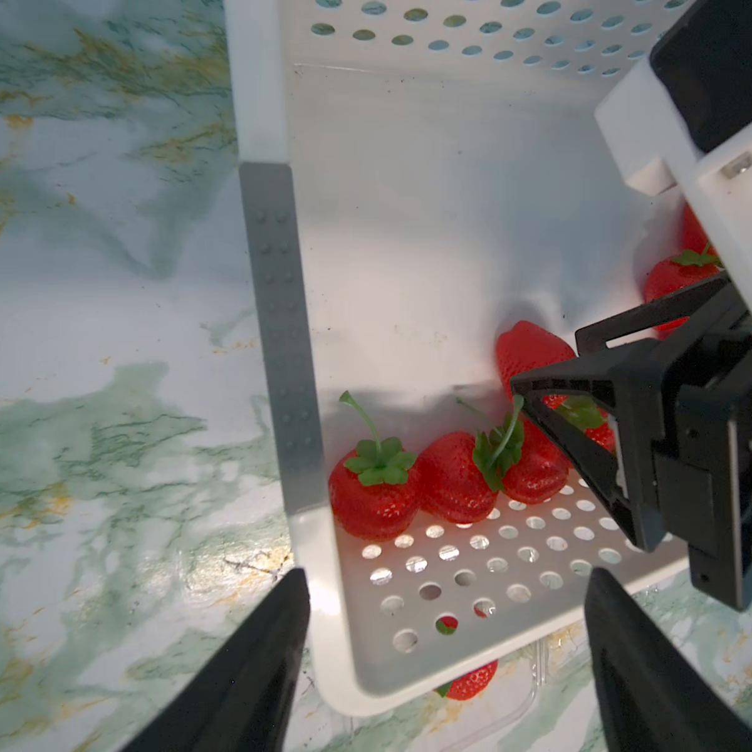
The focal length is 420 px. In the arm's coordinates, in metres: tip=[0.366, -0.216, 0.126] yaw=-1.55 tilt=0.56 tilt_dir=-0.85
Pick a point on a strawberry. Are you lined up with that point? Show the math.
Strawberry: at (371, 481)
Where the gripper would land: (344, 458)
Error right in the image: about 0.009 m
Error up in the image: about -0.007 m
Image right, in the arm's axes = (cos(yaw), sin(yaw)) = (cos(-1.55), sin(-1.55)) = (0.021, -1.000)
Image up, in the arm's axes = (-sin(yaw), cos(yaw)) = (1.000, 0.021)
Move = error right * image right + error up * image up = 0.009 * (0.021, -1.000) + (-0.007) * (1.000, 0.021) = (-0.007, -0.009) m
New position = tip + move = (0.366, -0.216) + (-0.007, -0.009) = (0.359, -0.225) m
Distance to move = sqrt((-0.007)^2 + (-0.009)^2) = 0.011 m
Lined up (within 0.02 m)? 0.011 < 0.02, so yes
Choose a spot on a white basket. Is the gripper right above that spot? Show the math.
White basket: at (471, 217)
Where the gripper would land: (344, 458)
Error right in the image: about 0.068 m
Error up in the image: about 0.099 m
Image right, in the arm's axes = (cos(yaw), sin(yaw)) = (cos(-1.55), sin(-1.55)) = (0.021, -1.000)
Image up, in the arm's axes = (-sin(yaw), cos(yaw)) = (1.000, 0.021)
Move = error right * image right + error up * image up = 0.068 * (0.021, -1.000) + 0.099 * (1.000, 0.021) = (0.100, -0.066) m
New position = tip + move = (0.366, -0.216) + (0.100, -0.066) = (0.466, -0.282) m
Distance to move = sqrt(0.100^2 + (-0.066)^2) = 0.120 m
Lined up (within 0.02 m)? 0.120 >= 0.02, so no
